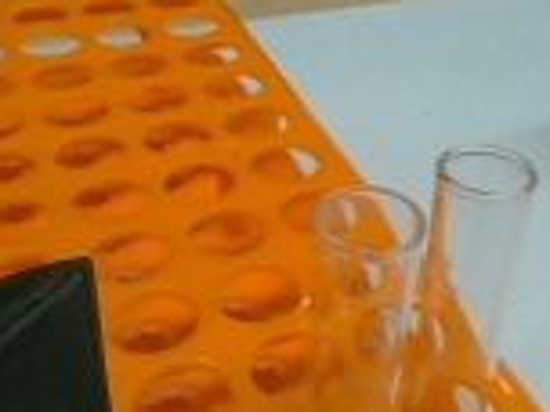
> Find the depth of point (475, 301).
Relative to the camera, point (475, 301) sits at a depth of 125 mm.
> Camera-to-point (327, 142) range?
Point (327, 142) has a depth from the camera of 222 mm.
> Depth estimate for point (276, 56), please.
Measured from the camera, point (276, 56) is 370 mm away.
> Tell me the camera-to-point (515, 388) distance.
Measured from the camera, point (515, 388) is 149 mm away.
